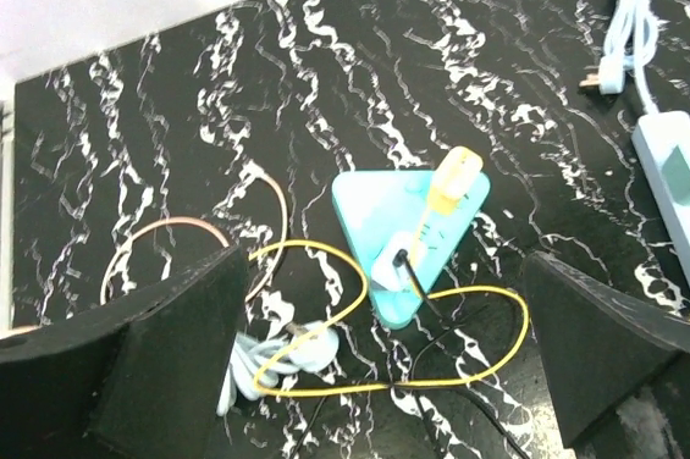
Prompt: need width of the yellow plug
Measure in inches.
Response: 1.1 in

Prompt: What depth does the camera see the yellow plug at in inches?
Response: 14.3 in

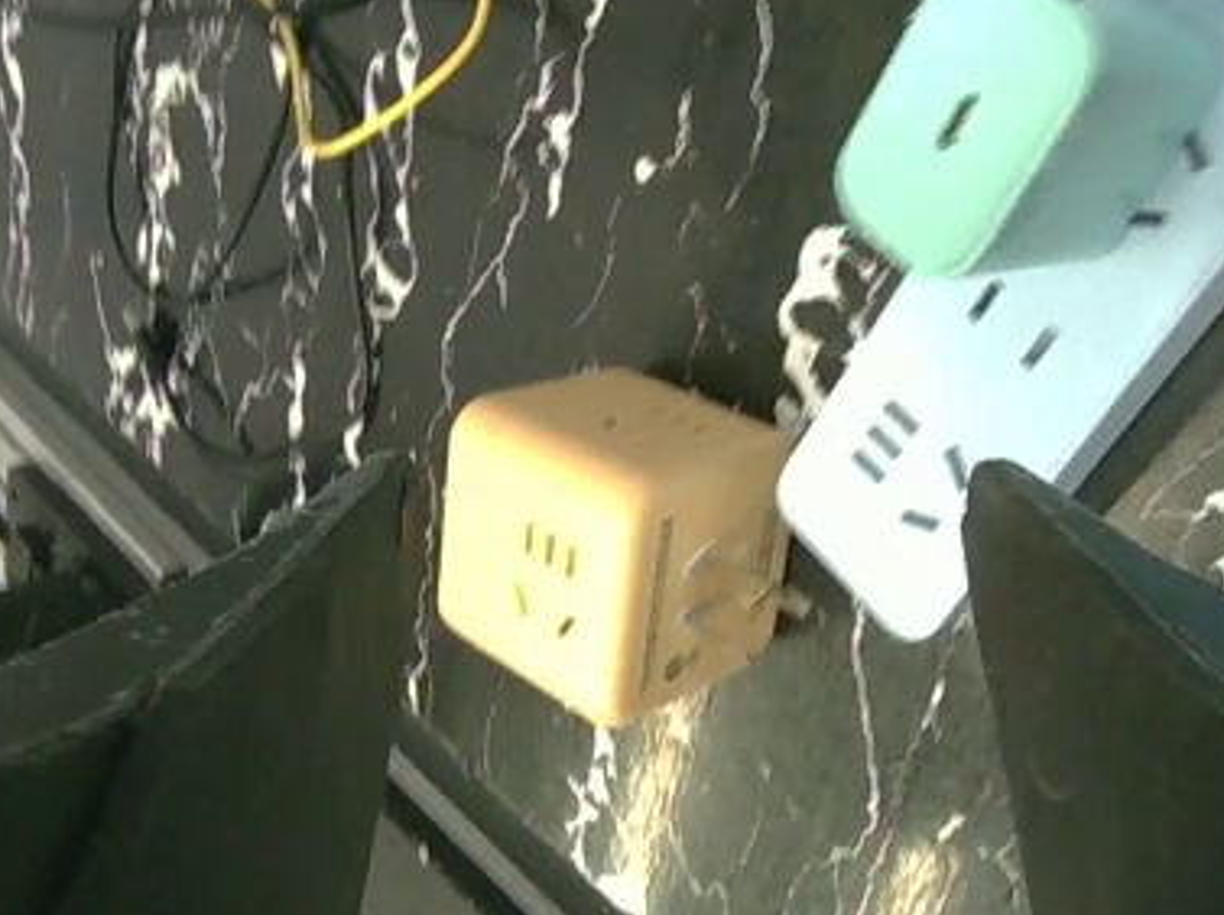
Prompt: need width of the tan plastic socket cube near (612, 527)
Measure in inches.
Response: 2.9 in

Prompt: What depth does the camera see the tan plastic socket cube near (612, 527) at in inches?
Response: 9.7 in

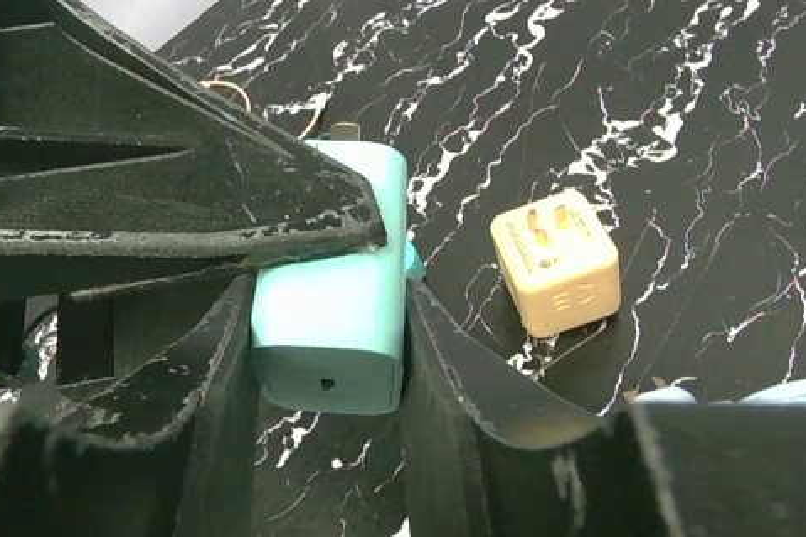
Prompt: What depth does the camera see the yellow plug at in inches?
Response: 14.0 in

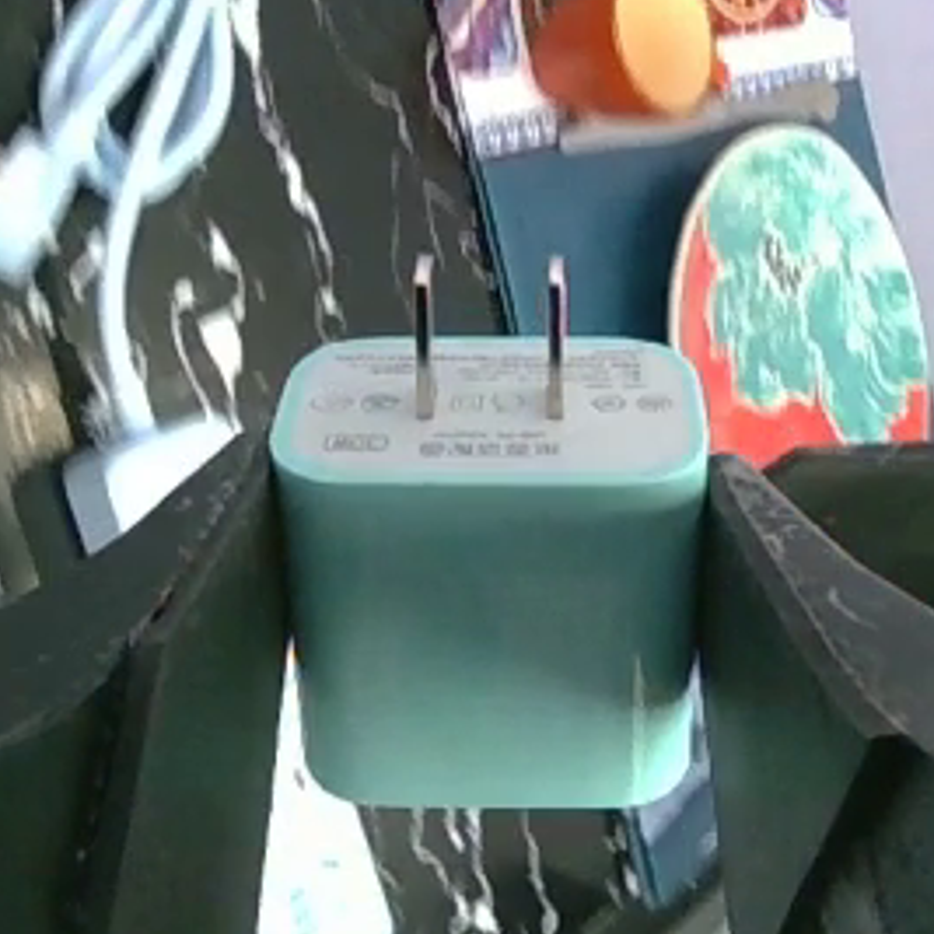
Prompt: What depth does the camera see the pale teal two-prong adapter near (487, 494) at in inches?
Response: 4.8 in

